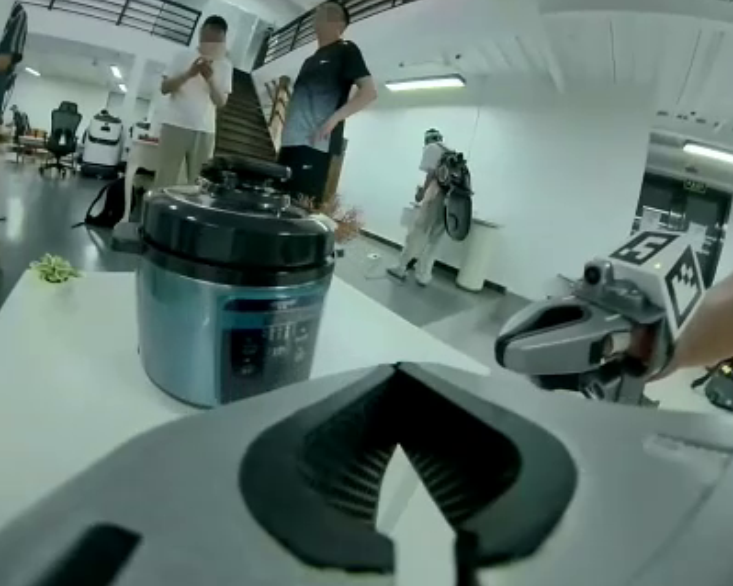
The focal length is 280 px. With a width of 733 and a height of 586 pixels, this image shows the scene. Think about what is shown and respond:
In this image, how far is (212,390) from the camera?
27.4 cm

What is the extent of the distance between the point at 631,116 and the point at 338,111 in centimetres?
284.7

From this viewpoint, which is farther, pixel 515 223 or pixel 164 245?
pixel 515 223

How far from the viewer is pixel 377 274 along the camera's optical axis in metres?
2.809

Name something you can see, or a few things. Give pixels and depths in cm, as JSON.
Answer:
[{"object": "cooker", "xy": [239, 289], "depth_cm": 24.1}]

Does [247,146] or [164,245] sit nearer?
[164,245]

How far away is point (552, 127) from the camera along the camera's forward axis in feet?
7.286

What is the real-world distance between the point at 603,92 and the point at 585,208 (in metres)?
1.268

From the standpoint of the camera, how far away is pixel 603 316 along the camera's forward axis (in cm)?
17.6

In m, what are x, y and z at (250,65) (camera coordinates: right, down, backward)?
(-2.837, -5.125, -4.819)

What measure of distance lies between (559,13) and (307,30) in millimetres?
4210

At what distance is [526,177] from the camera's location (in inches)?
99.79

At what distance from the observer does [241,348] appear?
0.264 metres

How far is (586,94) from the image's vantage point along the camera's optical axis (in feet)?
6.135

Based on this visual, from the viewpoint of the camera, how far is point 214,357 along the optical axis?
25.9cm

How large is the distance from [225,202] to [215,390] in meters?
0.195

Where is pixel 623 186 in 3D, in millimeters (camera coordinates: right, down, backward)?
(2453, -895, -1877)

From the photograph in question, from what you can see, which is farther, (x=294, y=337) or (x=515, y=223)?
(x=515, y=223)
